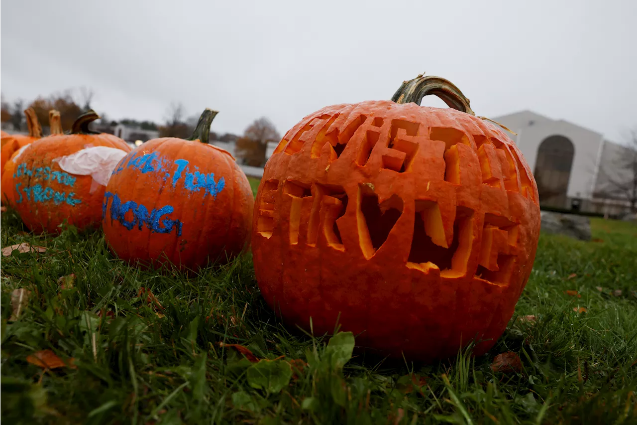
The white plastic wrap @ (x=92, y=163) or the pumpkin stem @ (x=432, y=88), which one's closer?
pumpkin stem
